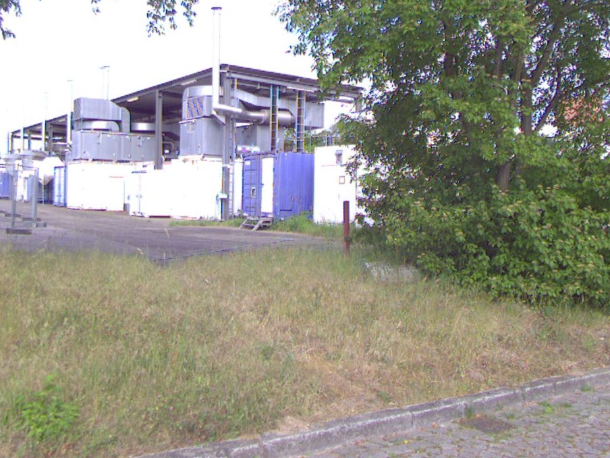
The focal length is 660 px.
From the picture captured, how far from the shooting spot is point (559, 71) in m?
9.27

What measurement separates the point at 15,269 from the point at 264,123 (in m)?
26.3

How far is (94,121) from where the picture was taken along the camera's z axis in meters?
39.6

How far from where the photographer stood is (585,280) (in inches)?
299

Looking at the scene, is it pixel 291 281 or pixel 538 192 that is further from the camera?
pixel 291 281

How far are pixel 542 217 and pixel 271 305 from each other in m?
3.16

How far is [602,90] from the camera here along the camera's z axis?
1107cm

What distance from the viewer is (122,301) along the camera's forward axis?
6448 mm

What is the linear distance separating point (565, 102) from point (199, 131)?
2156 cm

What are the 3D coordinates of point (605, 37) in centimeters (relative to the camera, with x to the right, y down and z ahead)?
(413, -256, 957)

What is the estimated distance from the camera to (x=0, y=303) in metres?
6.31

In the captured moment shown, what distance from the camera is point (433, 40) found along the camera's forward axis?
7762 millimetres

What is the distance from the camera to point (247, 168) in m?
26.6

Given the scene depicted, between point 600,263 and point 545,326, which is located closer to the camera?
point 545,326

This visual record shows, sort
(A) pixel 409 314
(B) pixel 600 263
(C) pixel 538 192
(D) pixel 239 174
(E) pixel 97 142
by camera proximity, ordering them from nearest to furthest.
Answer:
1. (A) pixel 409 314
2. (C) pixel 538 192
3. (B) pixel 600 263
4. (D) pixel 239 174
5. (E) pixel 97 142

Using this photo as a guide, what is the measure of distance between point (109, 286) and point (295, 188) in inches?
751

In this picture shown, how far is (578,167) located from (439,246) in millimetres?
1772

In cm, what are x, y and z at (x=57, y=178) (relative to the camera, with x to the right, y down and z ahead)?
(-1651, -320, 4276)

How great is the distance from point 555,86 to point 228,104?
68.4 ft

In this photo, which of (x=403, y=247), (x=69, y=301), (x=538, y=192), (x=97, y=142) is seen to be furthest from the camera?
(x=97, y=142)

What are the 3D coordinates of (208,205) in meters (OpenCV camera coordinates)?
(-4.53, -1.04, 30.78)

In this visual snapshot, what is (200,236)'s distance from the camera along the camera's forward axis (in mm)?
19671

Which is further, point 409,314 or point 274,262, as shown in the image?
point 274,262
